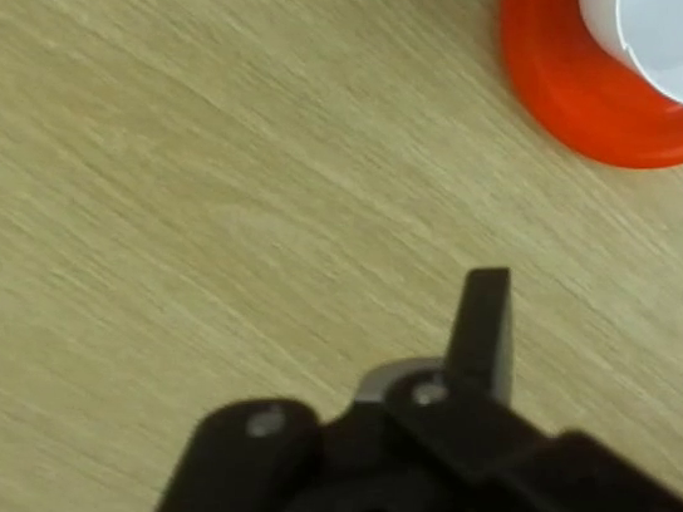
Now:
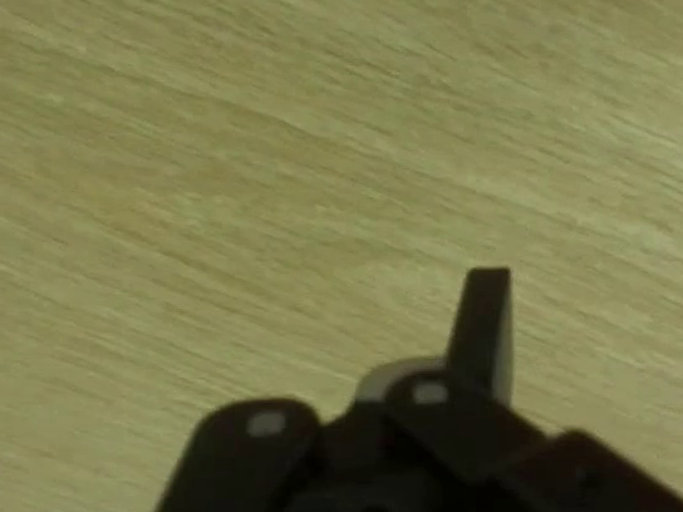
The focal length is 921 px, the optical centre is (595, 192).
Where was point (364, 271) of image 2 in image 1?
[225, 207]
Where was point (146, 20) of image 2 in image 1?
[136, 13]
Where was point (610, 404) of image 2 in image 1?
[362, 332]
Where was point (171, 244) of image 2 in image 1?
[93, 158]
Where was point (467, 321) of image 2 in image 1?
on the gripper
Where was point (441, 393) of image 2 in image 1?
on the gripper
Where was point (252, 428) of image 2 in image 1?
on the gripper
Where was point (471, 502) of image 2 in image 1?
on the gripper
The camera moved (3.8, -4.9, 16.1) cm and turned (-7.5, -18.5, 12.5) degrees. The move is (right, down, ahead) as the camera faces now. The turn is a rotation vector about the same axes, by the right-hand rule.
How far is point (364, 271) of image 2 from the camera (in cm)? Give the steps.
In image 1: (225, 207)
Lens distortion: small
Corrected for the turn = (225, 207) rotated by (7.5, 18.5, -12.5) degrees = (537, 132)
Disparity in x = 537 - 364 = 173 px
Pixels from centre = 537 - 595 = -58 px
Depth = (focal length · move right - pixels from centre · move ahead) / disparity = (921 · 3.8 - (-58) · 16.1) / 173 = (3499.8 - (-933.8)) / 173 = 4433.6 / 173 = 25.6 cm
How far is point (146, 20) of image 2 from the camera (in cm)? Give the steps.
In image 1: (136, 13)
Lens distortion: small
Corrected for the turn = (136, 13) rotated by (7.5, 18.5, -12.5) degrees = (420, -24)
Disparity in x = 420 - 146 = 274 px
Pixels from centre = 420 - 595 = -175 px
Depth = (focal length · move right - pixels from centre · move ahead) / disparity = (921 · 3.8 - (-175) · 16.1) / 274 = (3499.8 - (-2817.5)) / 274 = 6317.3 / 274 = 23.1 cm
